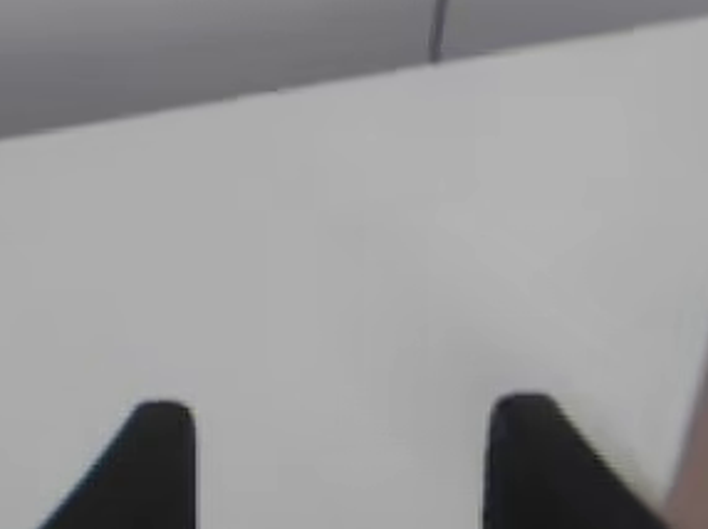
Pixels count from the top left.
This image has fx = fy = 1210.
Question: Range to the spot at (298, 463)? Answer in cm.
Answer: 38.5cm

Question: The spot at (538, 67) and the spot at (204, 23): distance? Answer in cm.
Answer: 17.5cm

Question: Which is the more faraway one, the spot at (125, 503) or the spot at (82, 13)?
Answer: the spot at (82, 13)

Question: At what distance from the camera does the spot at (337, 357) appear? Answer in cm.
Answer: 42.7cm

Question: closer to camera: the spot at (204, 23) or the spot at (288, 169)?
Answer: the spot at (288, 169)

